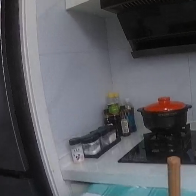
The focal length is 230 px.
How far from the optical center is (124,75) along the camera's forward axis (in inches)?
54.16

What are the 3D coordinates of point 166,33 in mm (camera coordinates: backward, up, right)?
(-1059, 323, 306)

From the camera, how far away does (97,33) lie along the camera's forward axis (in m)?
1.309

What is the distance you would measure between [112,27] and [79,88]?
47.4cm

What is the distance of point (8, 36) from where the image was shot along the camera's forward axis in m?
0.928

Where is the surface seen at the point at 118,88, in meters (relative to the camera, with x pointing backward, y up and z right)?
(-1.407, 0.057, 0.127)

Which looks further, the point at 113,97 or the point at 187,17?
the point at 113,97

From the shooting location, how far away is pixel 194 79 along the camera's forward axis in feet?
3.776

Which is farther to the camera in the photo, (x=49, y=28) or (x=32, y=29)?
(x=49, y=28)

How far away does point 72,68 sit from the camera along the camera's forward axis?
111.7cm

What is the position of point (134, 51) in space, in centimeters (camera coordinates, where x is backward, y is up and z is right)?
(-121.5, 25.4, 18.2)

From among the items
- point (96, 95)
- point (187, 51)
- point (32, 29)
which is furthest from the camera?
point (96, 95)

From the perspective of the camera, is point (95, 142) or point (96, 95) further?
point (96, 95)

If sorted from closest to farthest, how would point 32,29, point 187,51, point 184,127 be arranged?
point 32,29, point 184,127, point 187,51

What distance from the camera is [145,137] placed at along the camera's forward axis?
3.262 ft

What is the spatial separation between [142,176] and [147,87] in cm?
65.7

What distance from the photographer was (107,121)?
1.268 metres

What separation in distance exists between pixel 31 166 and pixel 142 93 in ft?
2.405

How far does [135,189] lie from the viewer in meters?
0.756

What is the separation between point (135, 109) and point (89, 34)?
0.519 meters

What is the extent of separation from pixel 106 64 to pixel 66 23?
0.388 m

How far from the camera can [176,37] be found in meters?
1.080

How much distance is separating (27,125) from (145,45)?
2.291ft
